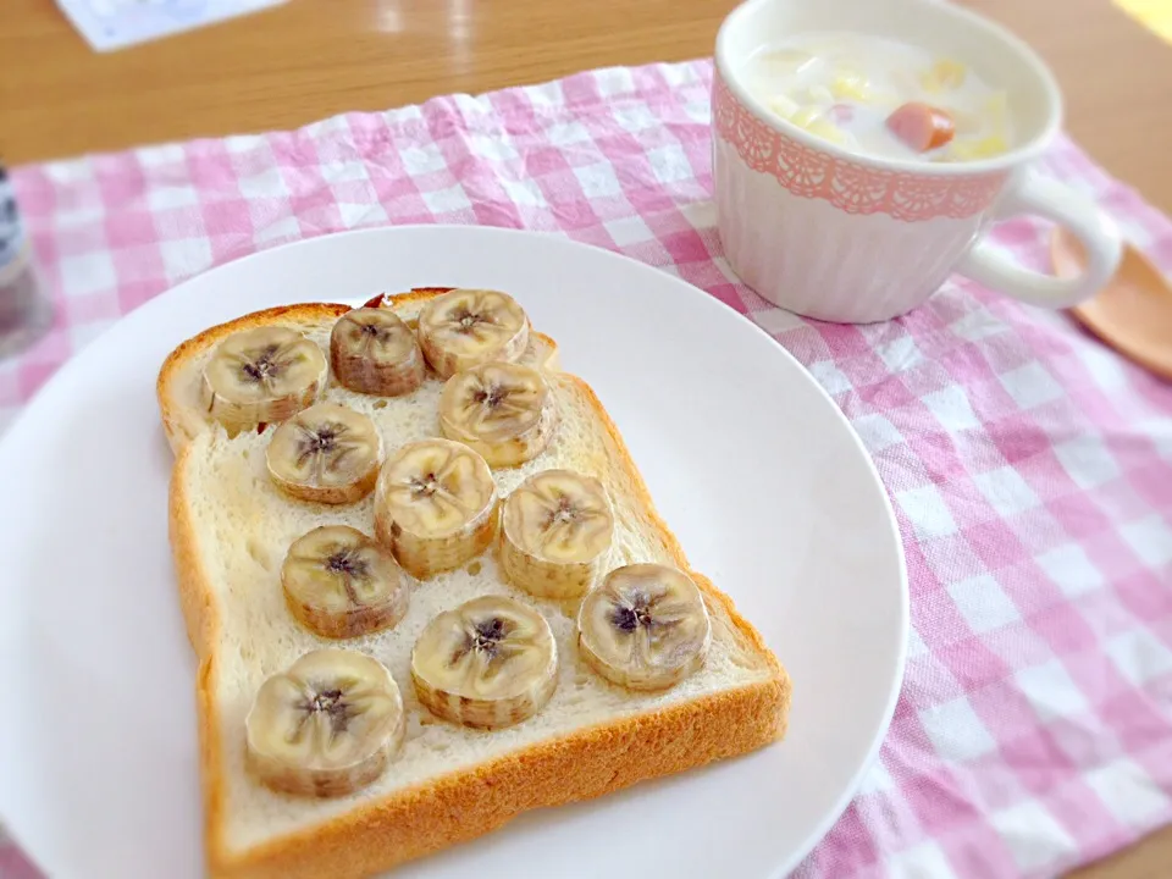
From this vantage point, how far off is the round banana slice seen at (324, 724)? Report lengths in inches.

12.2 inches

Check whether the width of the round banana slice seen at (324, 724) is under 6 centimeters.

yes

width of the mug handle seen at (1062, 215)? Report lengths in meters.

0.035 meters

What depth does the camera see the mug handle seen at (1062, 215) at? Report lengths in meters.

0.401 meters

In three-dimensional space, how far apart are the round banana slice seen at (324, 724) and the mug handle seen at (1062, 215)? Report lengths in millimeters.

224 millimeters

